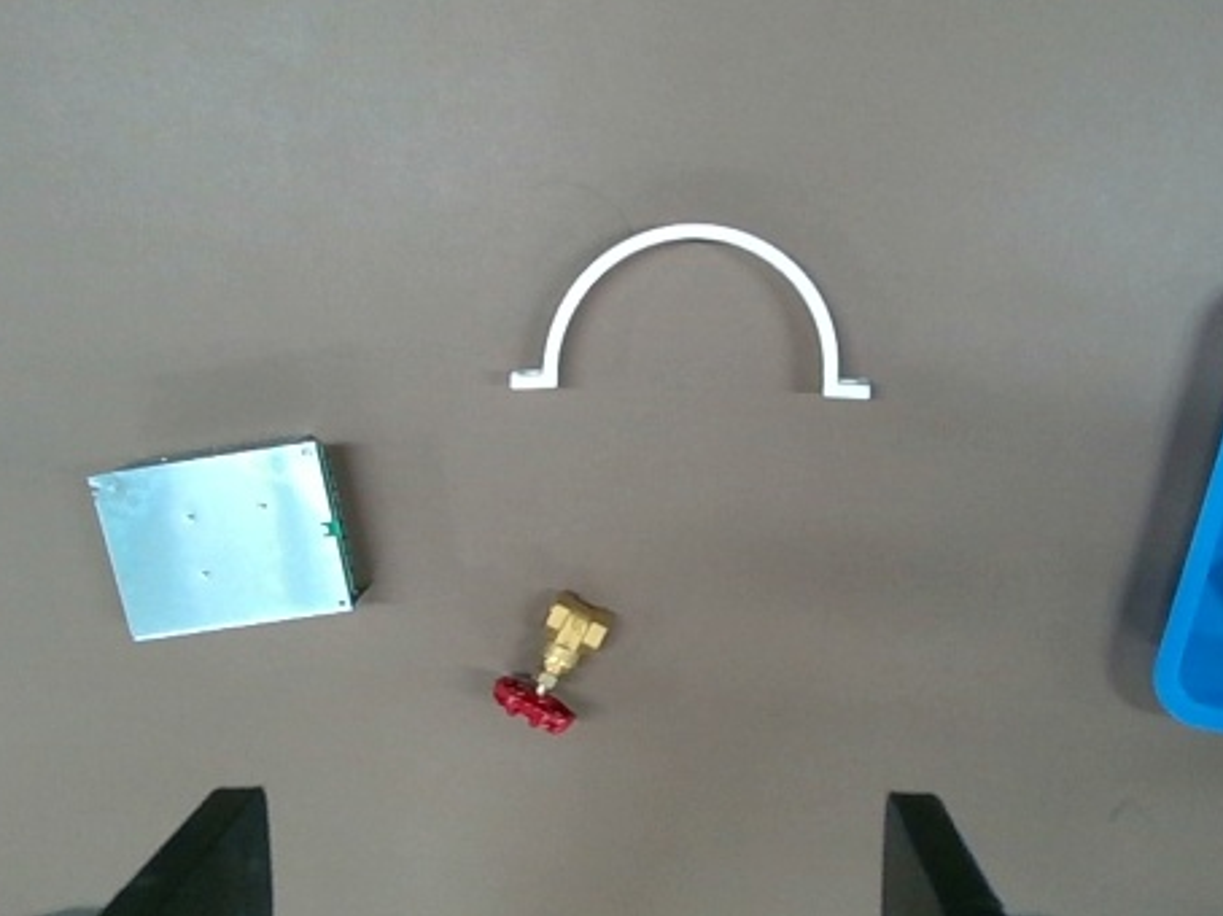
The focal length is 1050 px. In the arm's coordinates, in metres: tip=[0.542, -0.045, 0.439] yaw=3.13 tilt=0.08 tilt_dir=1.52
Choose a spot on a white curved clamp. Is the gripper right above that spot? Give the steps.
White curved clamp: at (534, 378)
Spot straight below the gripper: (626, 434)
Gap right in the picture ~ -0.048 m
Gap up in the picture ~ 0.036 m
Picture right, in the arm's axes = (cos(yaw), sin(yaw)) = (cos(3.13), sin(3.13)) = (-1.000, 0.012)
Picture up, in the arm's axes = (-sin(yaw), cos(yaw)) = (-0.012, -1.000)
Move = gap right * picture right + gap up * picture up = -0.048 * (-1.000, 0.012) + 0.036 * (-0.012, -1.000) = (0.048, -0.037) m
Goal = tip + move = (0.542, -0.045) + (0.048, -0.037) = (0.590, -0.082) m
Distance to move = sqrt(0.048**2 + (-0.037)**2) = 0.061 m
Lined up (within 0.02 m)? 0.061 >= 0.02, so no
